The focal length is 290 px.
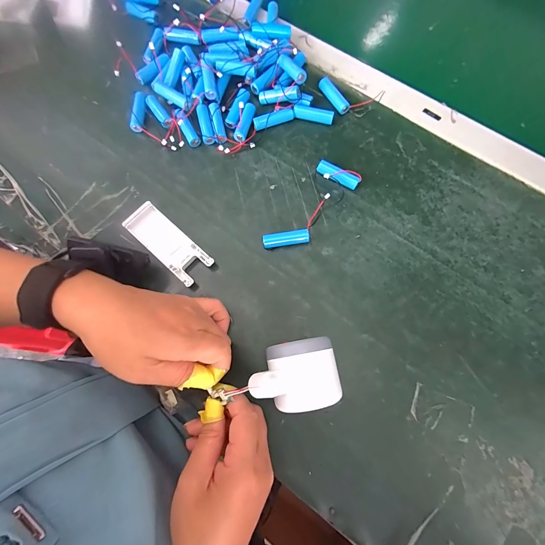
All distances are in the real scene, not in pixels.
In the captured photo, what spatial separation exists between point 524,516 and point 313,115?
448 millimetres

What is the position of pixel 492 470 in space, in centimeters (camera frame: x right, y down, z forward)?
(19.7, 17.8, 26.1)

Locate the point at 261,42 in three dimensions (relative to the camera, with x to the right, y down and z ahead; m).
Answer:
(-0.015, -0.298, 0.377)

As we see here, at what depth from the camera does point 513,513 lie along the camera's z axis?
0.252m

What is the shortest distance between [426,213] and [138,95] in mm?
370

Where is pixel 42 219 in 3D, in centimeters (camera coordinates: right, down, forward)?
(-26.2, -6.0, 33.2)

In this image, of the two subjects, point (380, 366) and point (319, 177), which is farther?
point (319, 177)

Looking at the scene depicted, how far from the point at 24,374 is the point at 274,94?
376mm

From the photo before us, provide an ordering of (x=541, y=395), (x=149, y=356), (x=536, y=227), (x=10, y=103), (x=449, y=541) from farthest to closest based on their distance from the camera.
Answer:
(x=10, y=103) > (x=536, y=227) > (x=541, y=395) > (x=449, y=541) > (x=149, y=356)

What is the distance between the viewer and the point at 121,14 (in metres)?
0.396

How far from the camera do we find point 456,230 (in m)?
0.322

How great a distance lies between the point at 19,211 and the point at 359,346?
1.351ft

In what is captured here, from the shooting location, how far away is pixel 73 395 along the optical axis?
9.35 inches

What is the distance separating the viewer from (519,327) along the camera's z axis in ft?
0.964

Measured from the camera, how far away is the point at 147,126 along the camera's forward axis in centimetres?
35.8

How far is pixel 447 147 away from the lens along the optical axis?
0.349 m

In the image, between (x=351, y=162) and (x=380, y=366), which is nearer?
(x=380, y=366)

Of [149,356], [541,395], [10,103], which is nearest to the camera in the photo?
[149,356]

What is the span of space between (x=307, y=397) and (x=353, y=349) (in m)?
0.081

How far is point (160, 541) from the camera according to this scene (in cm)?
20.9

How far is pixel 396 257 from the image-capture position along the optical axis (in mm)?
317

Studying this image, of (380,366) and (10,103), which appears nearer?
(380,366)

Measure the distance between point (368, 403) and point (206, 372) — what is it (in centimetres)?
15.8
